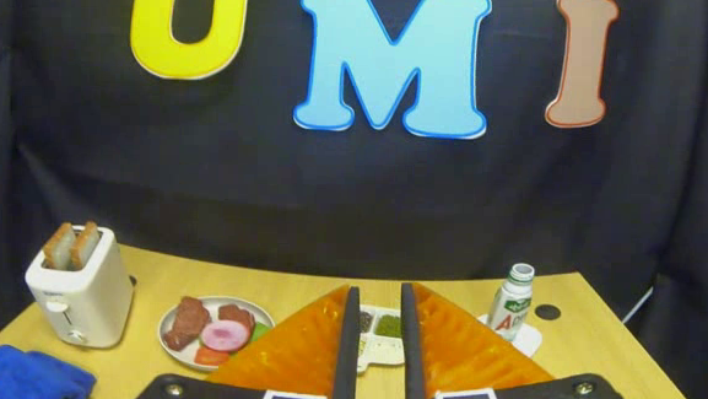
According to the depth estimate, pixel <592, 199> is 75.7 centimeters from the camera.
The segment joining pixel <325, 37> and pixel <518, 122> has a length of 40.0 centimeters.
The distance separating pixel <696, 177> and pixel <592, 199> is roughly 27.3 centimeters.
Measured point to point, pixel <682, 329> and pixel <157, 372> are 99.8 centimeters apart.
